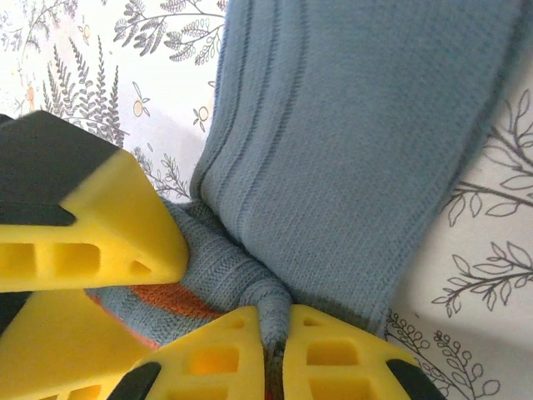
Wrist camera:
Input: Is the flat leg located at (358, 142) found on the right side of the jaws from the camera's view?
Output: yes
